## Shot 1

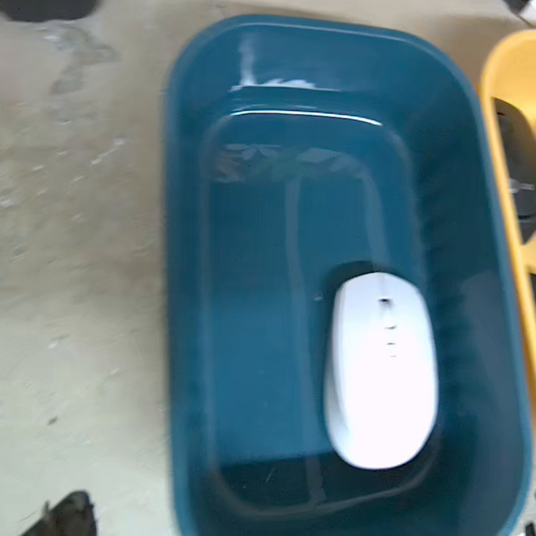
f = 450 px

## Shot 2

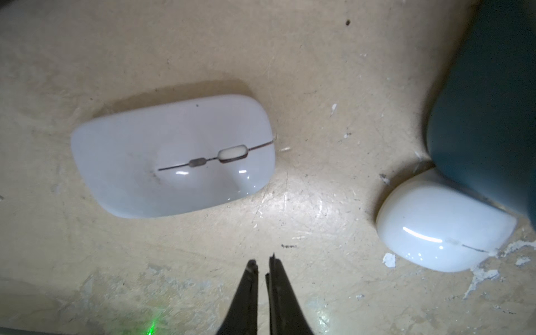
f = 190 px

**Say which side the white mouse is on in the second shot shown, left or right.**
left

